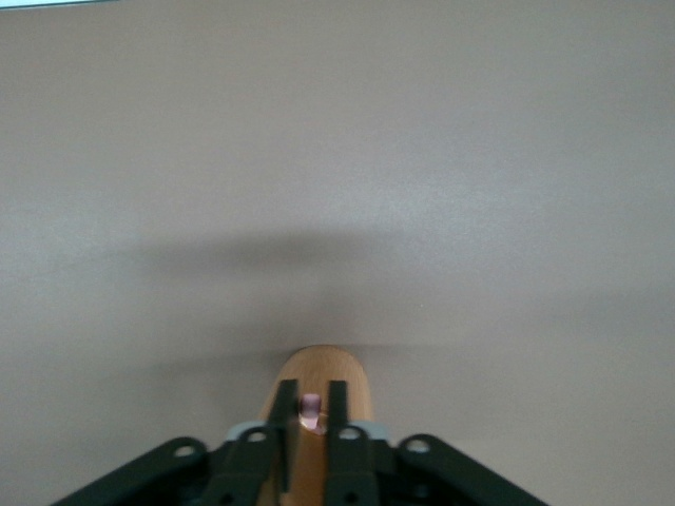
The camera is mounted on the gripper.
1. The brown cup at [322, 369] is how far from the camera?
11.8 inches.
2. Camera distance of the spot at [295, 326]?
13.9 inches.
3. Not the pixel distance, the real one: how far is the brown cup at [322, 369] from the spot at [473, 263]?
6.1 inches.
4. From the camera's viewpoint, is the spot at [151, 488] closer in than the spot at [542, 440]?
Yes.
